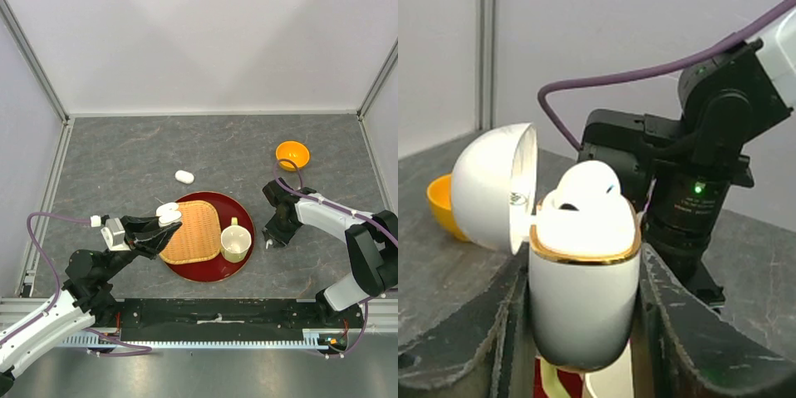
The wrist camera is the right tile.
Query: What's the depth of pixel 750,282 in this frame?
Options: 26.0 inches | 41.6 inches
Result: 26.0 inches
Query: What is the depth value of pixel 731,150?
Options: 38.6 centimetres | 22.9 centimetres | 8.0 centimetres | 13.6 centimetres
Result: 38.6 centimetres
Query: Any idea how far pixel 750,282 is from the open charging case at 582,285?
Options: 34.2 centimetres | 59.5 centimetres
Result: 59.5 centimetres
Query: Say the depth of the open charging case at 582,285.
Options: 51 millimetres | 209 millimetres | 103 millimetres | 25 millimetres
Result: 103 millimetres
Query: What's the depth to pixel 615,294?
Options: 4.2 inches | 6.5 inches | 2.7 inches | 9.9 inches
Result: 4.2 inches
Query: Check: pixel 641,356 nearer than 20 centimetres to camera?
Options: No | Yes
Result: Yes
